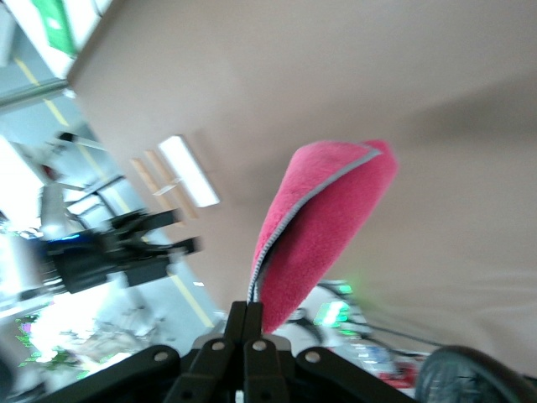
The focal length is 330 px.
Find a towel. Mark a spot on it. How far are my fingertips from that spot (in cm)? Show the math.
Where the fingertips would meet: pixel (249, 321), depth ≈ 16.4 cm
Towel: pixel (327, 227), depth ≈ 20.3 cm
Forward = object depth − fingertip depth = 20.3 − 16.4 = 3.9 cm
Right of the fingertips ≈ 4.6 cm
Down from the fingertips ≈ -4.4 cm
Distance = √(forward² + right² + down²) = √(3.9² + 4.6² + (-4.4)²) = 7.5 cm
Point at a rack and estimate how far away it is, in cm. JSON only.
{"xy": [180, 171], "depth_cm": 106.3}
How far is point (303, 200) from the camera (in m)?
0.198
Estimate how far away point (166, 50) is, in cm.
81.4
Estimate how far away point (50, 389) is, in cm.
27.4
